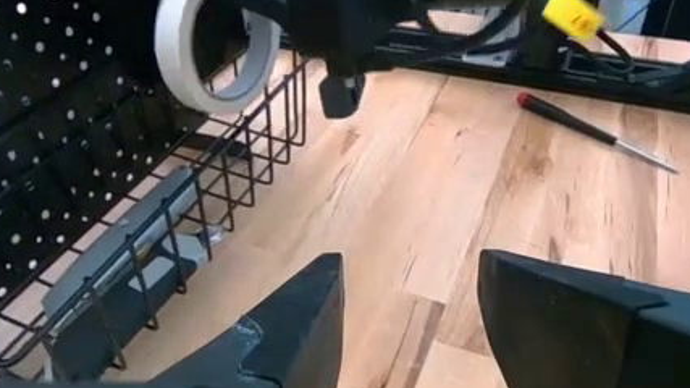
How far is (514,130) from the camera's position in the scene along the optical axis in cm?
51.8

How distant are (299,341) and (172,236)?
0.915ft

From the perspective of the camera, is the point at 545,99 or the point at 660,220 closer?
the point at 660,220

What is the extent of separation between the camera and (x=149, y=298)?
1.061ft

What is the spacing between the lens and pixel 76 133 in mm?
385

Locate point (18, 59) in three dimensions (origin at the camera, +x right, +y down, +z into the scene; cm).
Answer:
(-20.3, -8.4, 33.2)

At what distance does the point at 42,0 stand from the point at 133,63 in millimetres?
67

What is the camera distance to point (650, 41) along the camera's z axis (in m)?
0.64

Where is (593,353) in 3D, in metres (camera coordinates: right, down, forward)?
(0.032, 0.020, 0.066)

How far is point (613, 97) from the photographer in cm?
54.3

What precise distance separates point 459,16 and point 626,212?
390 millimetres

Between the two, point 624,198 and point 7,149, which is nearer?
point 7,149

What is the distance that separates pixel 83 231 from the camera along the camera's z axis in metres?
0.41

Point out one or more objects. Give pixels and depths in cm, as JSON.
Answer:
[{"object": "white tape roll", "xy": [210, 39], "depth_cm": 34.6}]

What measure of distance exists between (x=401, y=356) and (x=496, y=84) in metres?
0.36

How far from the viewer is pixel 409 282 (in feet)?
1.25

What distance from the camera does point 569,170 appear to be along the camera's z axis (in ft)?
1.52

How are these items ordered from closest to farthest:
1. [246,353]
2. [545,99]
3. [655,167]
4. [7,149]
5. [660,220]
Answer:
[246,353]
[7,149]
[660,220]
[655,167]
[545,99]
